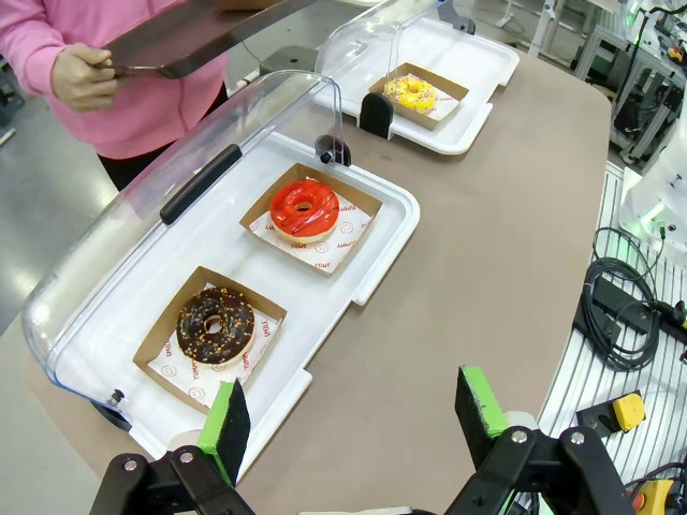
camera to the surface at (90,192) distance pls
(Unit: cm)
The surface at (90,192) sits about 171.2 cm away.
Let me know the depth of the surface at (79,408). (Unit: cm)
It's 38.4 cm away.
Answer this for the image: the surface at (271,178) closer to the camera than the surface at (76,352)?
no
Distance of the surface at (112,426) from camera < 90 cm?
yes
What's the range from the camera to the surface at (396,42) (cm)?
It's about 50.8 cm away.
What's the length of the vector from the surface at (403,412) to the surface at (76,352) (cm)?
It's about 40.9 cm.
